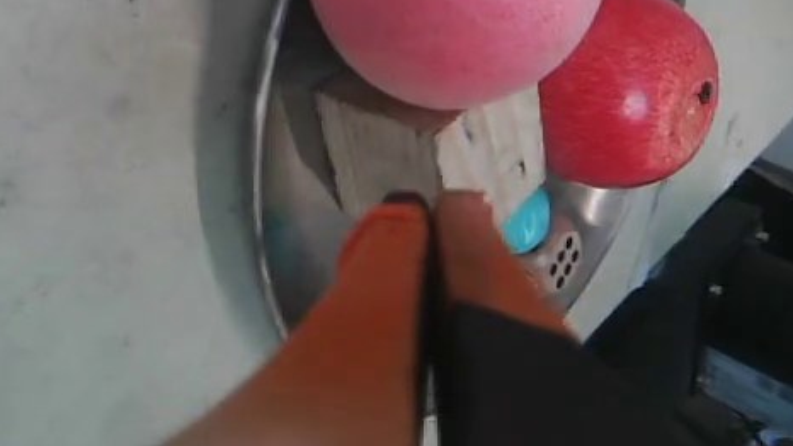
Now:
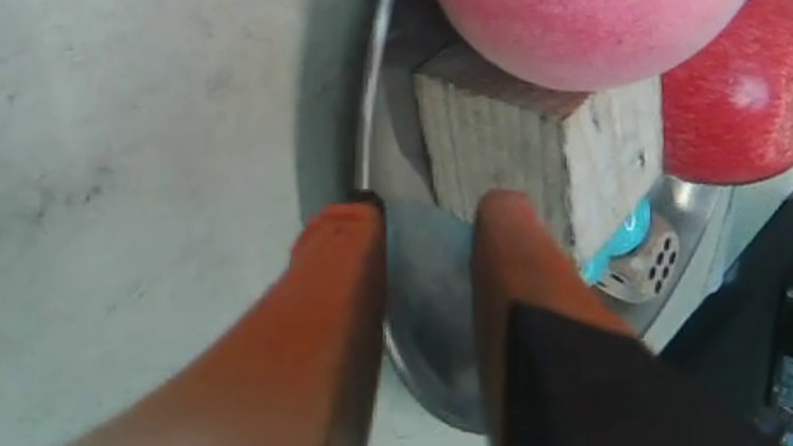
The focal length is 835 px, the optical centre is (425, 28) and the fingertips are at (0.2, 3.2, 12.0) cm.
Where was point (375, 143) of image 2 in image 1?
[270, 156]
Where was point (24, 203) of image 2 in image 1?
out of view
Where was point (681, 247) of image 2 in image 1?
[585, 246]
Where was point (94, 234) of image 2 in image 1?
out of view
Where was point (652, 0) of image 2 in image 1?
[492, 34]
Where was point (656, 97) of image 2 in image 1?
[534, 112]
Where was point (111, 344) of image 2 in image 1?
[14, 336]
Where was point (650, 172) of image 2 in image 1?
[532, 179]
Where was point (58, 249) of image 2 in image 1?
out of view
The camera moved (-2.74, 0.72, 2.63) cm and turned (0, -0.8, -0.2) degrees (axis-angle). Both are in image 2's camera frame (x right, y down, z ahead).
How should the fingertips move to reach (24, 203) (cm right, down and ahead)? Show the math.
Match in image 1: out of view, so can't triangulate
Depth by eye ≈ 15.3 cm
Right of the camera = (x - centre x) · depth / focal length = (24 - 425) · 15.3 / 835 = -7.3 cm
Down from the camera = (y - centre y) · depth / focal length = (203 - 28) · 15.3 / 835 = 3.2 cm
From the fingertips = (right, down, depth) - fingertips = (-7.3, 3.2, 15.3) - (0.2, 3.2, 12.0) = (-7.5, 0.0, 3.3) cm
Between the fingers? no
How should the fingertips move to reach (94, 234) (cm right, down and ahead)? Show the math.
Match in image 1: out of view, so can't triangulate
Depth by eye ≈ 16.5 cm
Right of the camera = (x - centre x) · depth / focal length = (94 - 425) · 16.5 / 835 = -6.5 cm
Down from the camera = (y - centre y) · depth / focal length = (234 - 28) · 16.5 / 835 = 4.1 cm
From the fingertips = (right, down, depth) - fingertips = (-6.5, 4.1, 16.5) - (0.2, 3.2, 12.0) = (-6.7, 0.9, 4.5) cm
Between the fingers? no
